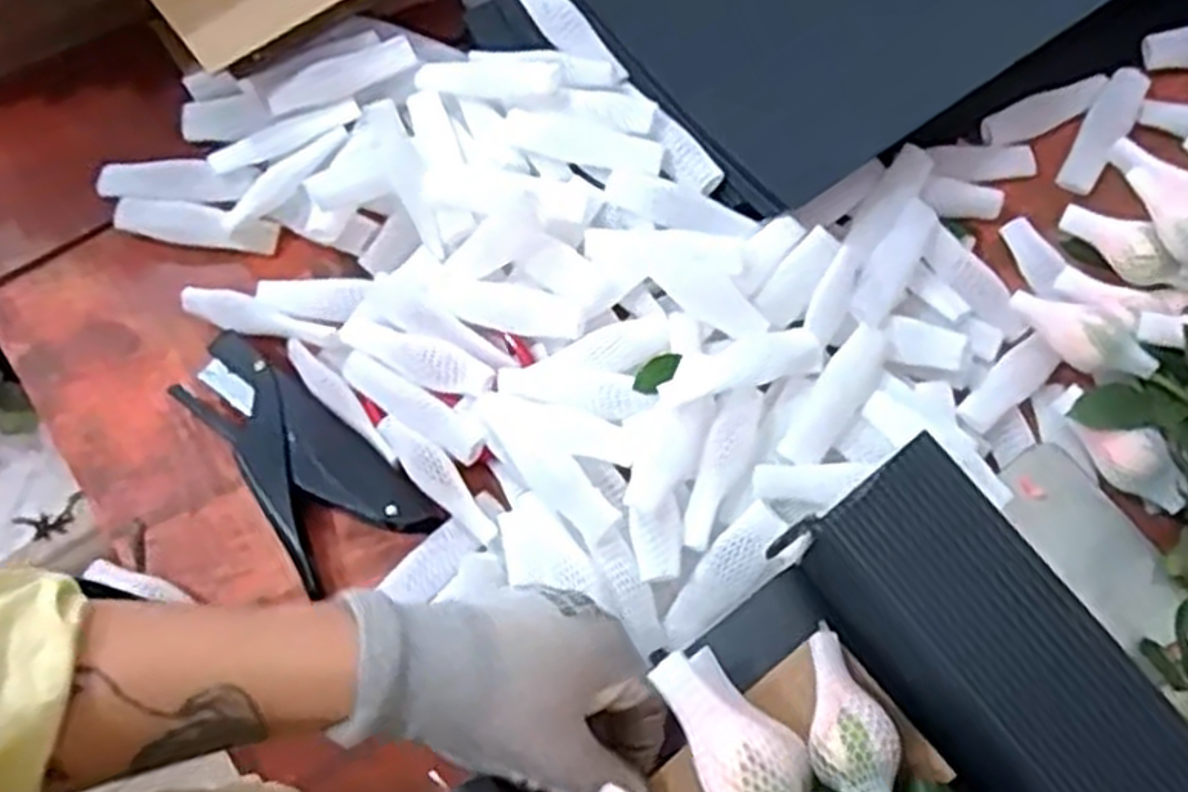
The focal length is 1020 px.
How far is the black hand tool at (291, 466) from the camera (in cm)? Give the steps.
Opposite edges: (221, 333), (424, 535)
Real size across the line of sight ~ 15.1 cm
Size in the image = sqrt((424 - 221)**2 + (535 - 333)**2) = 286 px
Distance = focal length * real size / size in the image = 1020 * 15.1 / 286 = 53.9 cm
